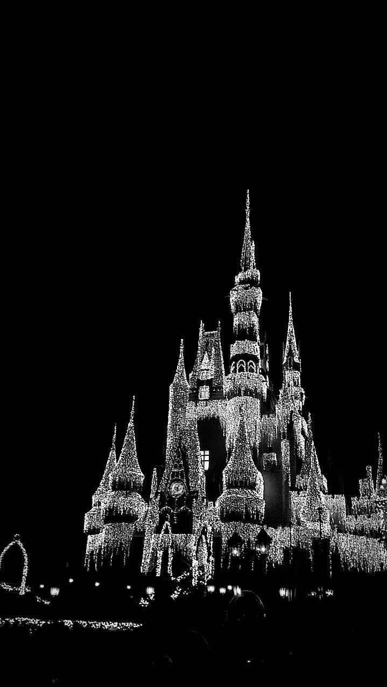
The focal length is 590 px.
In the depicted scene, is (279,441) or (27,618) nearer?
(27,618)

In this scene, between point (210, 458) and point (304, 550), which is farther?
point (210, 458)

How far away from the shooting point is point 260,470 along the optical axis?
133 ft

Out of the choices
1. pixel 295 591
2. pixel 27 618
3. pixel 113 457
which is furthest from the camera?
pixel 113 457

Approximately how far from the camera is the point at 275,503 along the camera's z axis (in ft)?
129

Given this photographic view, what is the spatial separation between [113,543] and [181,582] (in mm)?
7237

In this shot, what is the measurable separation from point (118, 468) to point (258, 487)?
10120 millimetres

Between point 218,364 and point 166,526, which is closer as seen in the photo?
point 166,526

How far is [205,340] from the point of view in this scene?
4725 centimetres

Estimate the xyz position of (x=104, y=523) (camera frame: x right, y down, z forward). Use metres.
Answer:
(-5.89, 11.98, 38.88)

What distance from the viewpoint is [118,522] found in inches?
1506

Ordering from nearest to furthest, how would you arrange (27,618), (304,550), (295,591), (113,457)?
(27,618) → (295,591) → (304,550) → (113,457)

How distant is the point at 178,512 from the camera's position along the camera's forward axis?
121ft

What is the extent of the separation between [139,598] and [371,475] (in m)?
29.4

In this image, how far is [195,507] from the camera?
122ft

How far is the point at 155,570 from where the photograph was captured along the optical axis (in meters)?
35.2

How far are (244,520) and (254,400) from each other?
9494 mm

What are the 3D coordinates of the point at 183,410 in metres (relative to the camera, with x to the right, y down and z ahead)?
(-0.70, 4.84, 42.34)

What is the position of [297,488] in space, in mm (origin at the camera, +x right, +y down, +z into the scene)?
(7407, 10327, 41562)

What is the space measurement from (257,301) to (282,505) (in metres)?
15.0

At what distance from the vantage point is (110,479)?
40.2m

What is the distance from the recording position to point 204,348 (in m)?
47.0

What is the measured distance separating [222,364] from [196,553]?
1593 cm
